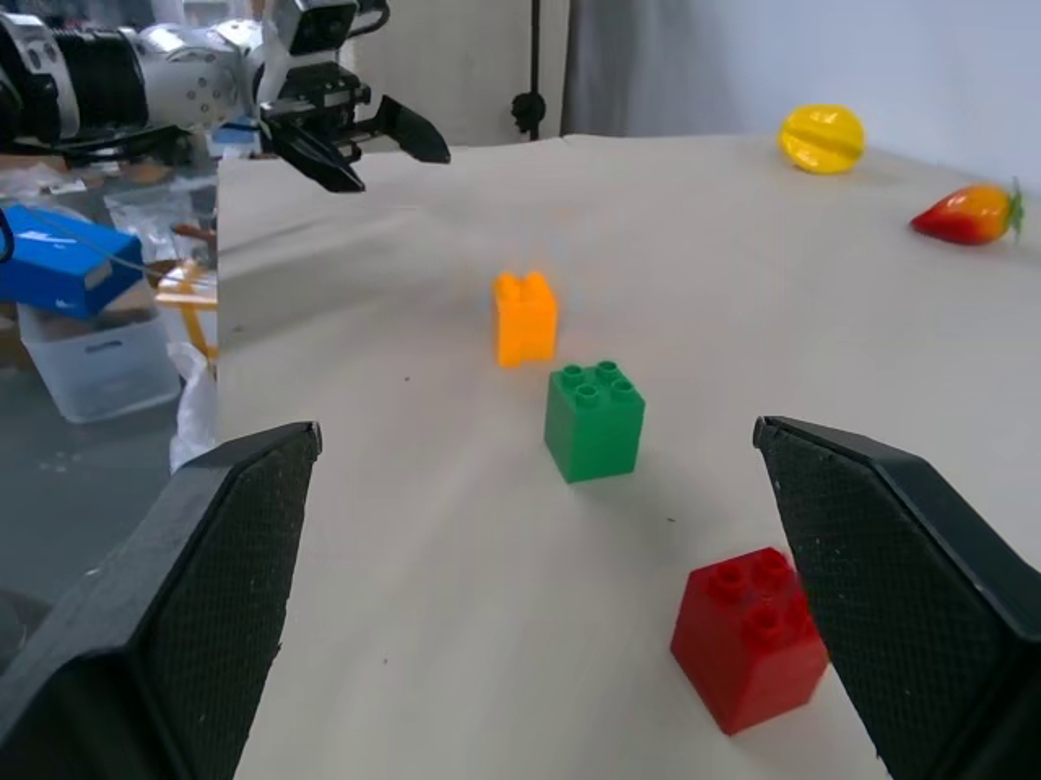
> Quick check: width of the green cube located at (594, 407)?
0.041 m
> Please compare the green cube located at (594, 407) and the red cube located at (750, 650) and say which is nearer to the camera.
the red cube
